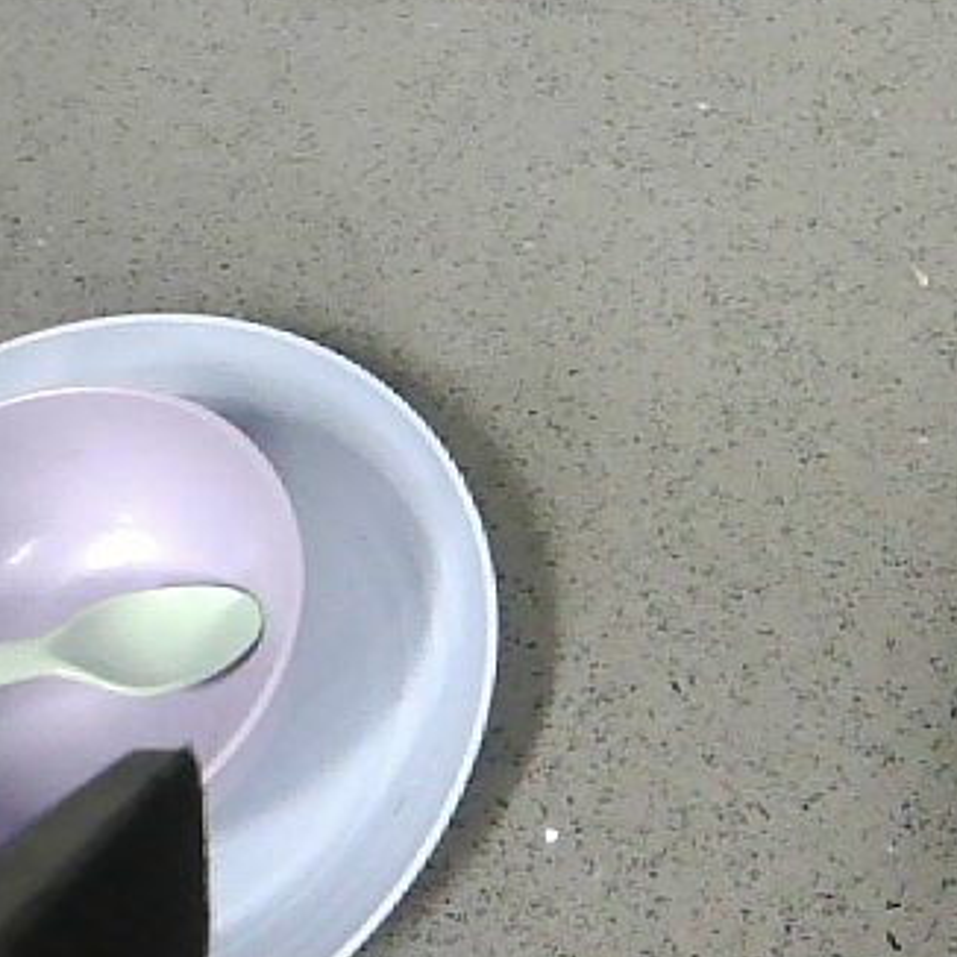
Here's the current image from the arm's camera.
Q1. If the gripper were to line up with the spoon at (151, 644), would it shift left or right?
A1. left

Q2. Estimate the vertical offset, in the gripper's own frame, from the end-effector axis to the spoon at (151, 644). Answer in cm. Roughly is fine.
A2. 11 centimeters down

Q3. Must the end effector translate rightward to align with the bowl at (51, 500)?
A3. no

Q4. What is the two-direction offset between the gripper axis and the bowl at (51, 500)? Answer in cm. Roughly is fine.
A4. 17 centimeters left, 8 centimeters down

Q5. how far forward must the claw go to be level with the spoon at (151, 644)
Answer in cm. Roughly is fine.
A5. 27 centimeters

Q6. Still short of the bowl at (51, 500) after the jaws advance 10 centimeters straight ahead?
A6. yes

